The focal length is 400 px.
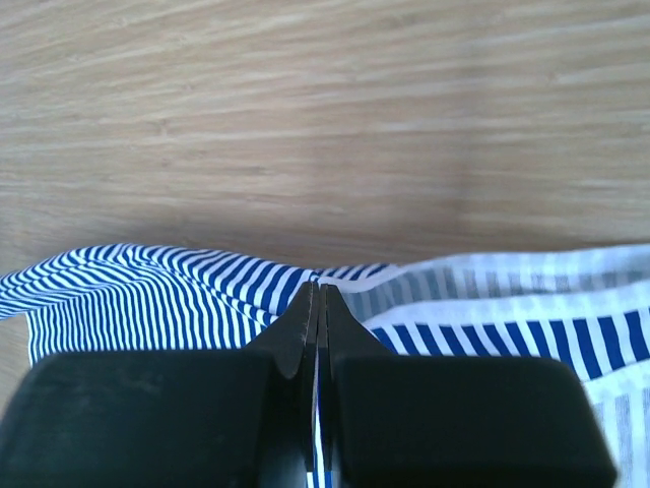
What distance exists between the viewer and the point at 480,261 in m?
0.188

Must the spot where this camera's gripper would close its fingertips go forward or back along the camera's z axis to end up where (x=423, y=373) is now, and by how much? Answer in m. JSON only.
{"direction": "back", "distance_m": 0.116}

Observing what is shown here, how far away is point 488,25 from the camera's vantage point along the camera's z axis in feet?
0.577

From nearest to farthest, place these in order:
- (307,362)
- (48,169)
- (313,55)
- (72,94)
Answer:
(307,362) < (313,55) < (72,94) < (48,169)

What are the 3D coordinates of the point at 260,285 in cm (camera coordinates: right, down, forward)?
(-3.8, 2.4, 23.1)

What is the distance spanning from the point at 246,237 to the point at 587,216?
0.614 feet

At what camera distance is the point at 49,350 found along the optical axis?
39.2 cm

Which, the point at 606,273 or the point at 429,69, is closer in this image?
the point at 606,273

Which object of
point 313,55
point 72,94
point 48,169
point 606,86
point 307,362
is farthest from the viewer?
point 48,169

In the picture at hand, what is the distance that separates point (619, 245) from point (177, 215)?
0.261 metres

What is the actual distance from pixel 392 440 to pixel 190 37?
0.287m

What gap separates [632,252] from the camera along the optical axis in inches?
6.38

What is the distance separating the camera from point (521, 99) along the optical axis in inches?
6.85

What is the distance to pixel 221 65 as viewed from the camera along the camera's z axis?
0.248 m

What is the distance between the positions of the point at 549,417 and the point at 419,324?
17.0 centimetres

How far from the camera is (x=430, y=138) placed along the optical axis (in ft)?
0.639

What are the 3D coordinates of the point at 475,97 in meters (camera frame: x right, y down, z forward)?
(0.069, -0.068, 0.182)

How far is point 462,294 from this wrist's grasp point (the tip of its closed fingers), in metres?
0.080

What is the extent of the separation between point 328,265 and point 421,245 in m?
0.057

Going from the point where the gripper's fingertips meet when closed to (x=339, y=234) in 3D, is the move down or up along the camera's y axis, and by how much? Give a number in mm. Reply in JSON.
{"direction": "up", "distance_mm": 23}

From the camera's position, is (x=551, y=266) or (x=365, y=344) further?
(x=551, y=266)

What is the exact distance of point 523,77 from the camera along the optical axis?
0.565 ft

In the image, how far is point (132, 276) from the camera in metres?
0.305

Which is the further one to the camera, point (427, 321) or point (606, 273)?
point (427, 321)

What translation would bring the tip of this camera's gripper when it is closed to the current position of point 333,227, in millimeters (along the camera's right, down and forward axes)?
(7, -27, 78)

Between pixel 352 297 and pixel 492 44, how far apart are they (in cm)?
13.5

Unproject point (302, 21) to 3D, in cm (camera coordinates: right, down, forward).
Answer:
(-1.3, -12.2, 21.8)
